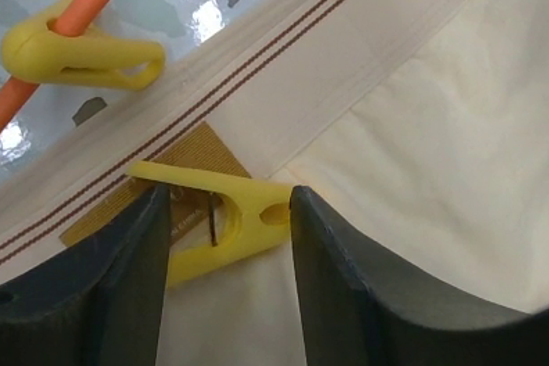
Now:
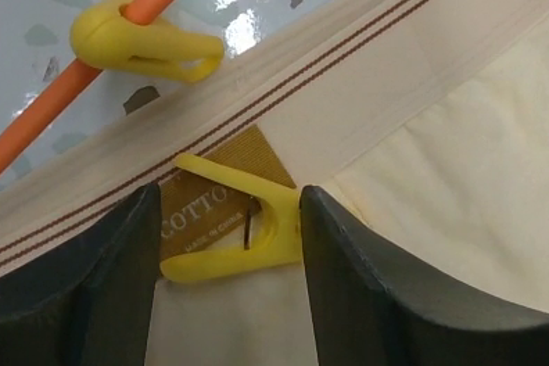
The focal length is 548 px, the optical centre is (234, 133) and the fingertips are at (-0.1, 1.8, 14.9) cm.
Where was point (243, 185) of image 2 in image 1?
[201, 183]
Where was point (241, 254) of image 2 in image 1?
[211, 250]
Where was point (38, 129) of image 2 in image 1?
out of view
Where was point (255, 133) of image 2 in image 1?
[206, 130]
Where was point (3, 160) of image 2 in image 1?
out of view
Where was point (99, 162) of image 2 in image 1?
[53, 176]
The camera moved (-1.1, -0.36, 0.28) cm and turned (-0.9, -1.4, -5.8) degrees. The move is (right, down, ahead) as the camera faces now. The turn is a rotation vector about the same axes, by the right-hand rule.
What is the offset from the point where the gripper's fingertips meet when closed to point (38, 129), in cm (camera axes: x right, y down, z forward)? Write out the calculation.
In image 1: out of view, so can't triangulate
Estimated depth ~ 13.2 cm
Right of the camera = (x - centre x) * depth / focal length = (38 - 234) * 13.2 / 548 = -4.7 cm
Down from the camera = (y - centre y) * depth / focal length = (129 - 133) * 13.2 / 548 = -0.1 cm
Offset = (right, down, depth) - fingertips = (-4.7, -0.1, 13.2) - (-0.1, 1.8, 14.9) = (-4.6, -1.9, -1.7) cm
Would closing now pinch that exact spot? no
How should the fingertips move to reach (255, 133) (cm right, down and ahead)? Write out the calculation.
In image 1: (206, 130)
Lens distortion: small
Without the rotation = (206, 130) rotated by (0.9, 1.4, 5.8) degrees = (220, 119)
Parallax in x = 220 - 255 = -35 px
Pixels from centre = 220 - 234 = -14 px
Depth = (focal length * move right - pixels from centre * move ahead) / parallax = (548 * (-1.1) - (-14) * 0.28) / (-35) = (-602.8 - (-3.92)) / (-35) = -598.88 / (-35) = 17.1 cm
Right of the camera = (x - centre x) * depth / focal length = (255 - 234) * 17.1 / 548 = 0.7 cm
Down from the camera = (y - centre y) * depth / focal length = (133 - 133) * 17.1 / 548 = 0.0 cm
Offset = (right, down, depth) - fingertips = (0.7, 0.0, 17.1) - (-0.1, 1.8, 14.9) = (0.8, -1.8, 2.2) cm
Would closing now pinch that exact spot? no
